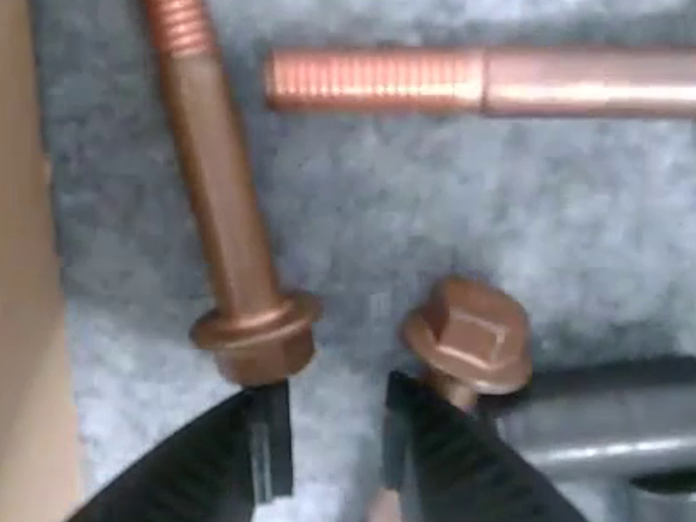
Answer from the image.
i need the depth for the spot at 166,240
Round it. Approximately 5 in
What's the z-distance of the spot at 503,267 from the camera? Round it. Approximately 5 in
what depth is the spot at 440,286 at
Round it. Approximately 5 in
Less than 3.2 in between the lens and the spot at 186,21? No
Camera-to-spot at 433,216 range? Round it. Approximately 5 in
